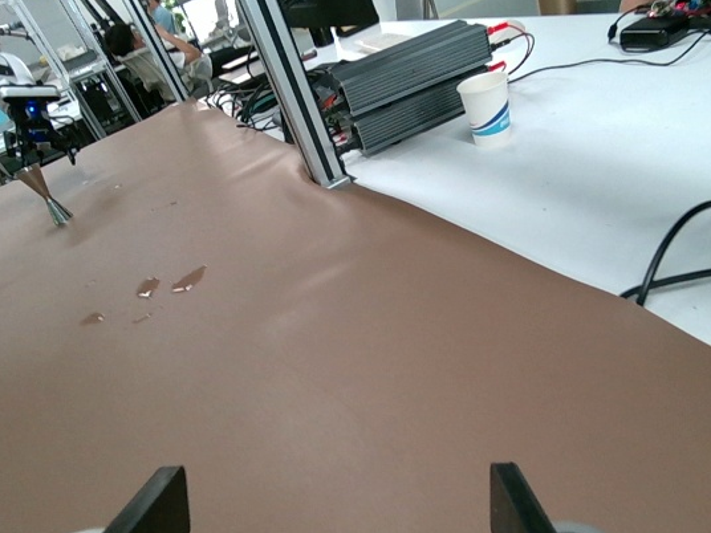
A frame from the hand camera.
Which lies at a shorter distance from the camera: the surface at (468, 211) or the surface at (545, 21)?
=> the surface at (468, 211)
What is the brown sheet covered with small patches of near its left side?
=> Small puddles of liquid
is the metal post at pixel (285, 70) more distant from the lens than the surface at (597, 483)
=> yep
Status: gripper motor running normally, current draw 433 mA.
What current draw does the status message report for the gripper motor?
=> The reported current draw is 433 mA.
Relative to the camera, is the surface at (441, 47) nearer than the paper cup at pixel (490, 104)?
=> nope
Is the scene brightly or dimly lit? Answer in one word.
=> Brightly
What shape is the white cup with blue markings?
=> Tapered cylinder, wider at the top
